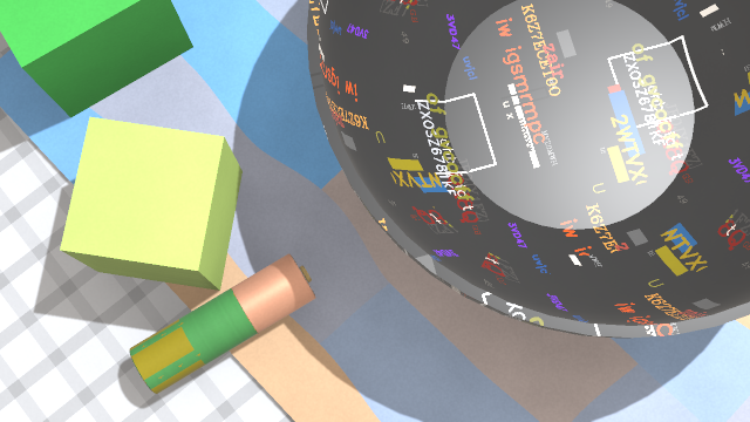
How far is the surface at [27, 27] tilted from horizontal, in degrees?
Roughly 0°.
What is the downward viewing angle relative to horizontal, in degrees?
Roughly 78°.
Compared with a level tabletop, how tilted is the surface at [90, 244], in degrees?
Roughly 0°.
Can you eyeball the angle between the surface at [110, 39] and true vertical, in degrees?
Roughly 0°.
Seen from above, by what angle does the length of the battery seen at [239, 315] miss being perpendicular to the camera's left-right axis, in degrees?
Roughly 60°.
